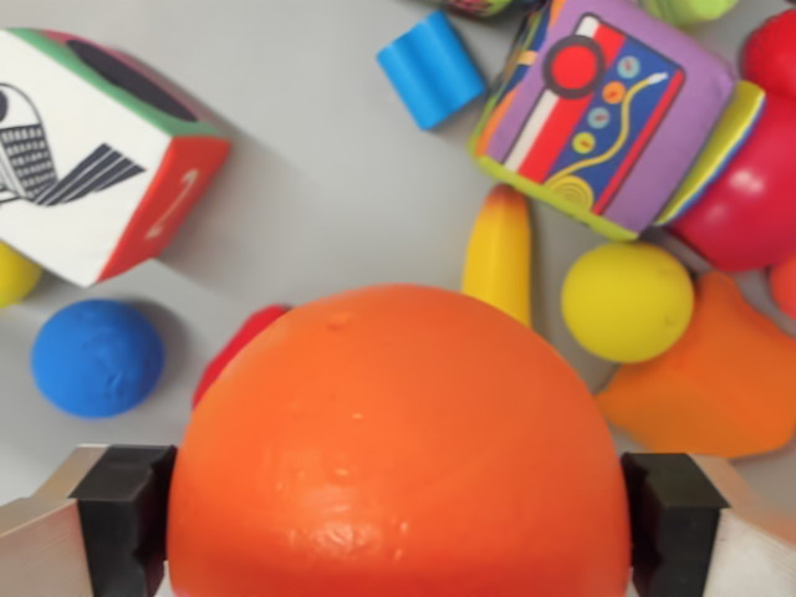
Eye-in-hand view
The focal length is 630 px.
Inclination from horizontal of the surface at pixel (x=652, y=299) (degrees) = 13°
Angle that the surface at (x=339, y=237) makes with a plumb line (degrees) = 90°
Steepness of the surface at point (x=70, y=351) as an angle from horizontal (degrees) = 24°
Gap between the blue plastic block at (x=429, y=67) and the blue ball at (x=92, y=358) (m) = 0.17 m
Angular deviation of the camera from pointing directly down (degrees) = 16°
